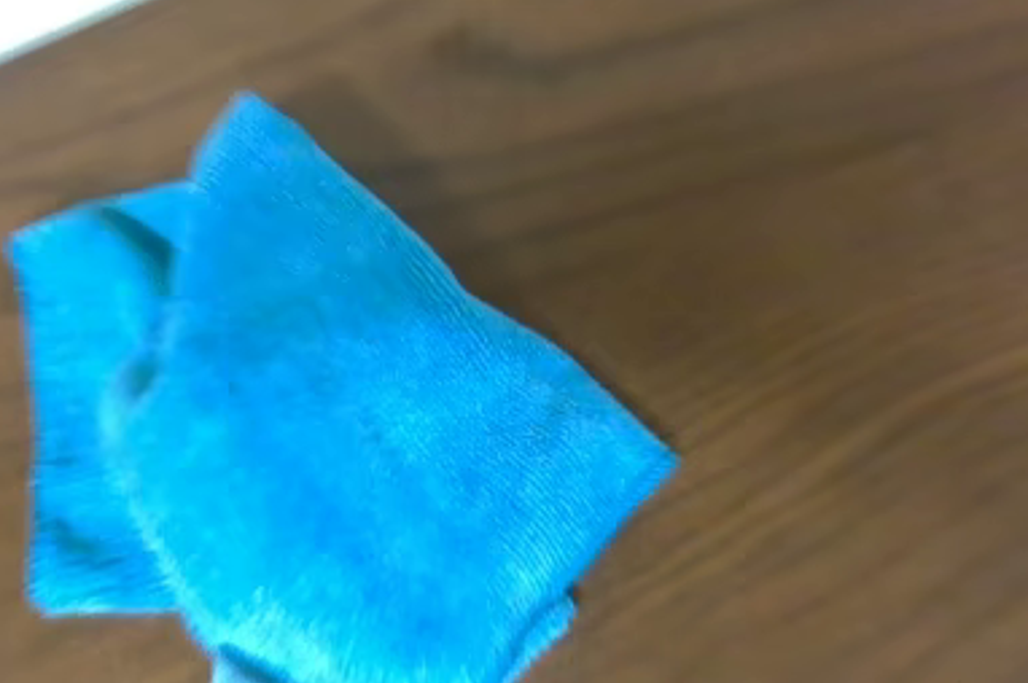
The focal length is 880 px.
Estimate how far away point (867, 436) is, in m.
0.242
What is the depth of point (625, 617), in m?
0.242
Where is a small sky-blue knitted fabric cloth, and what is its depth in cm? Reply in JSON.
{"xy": [343, 474], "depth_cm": 22.0}
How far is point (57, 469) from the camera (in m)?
0.272
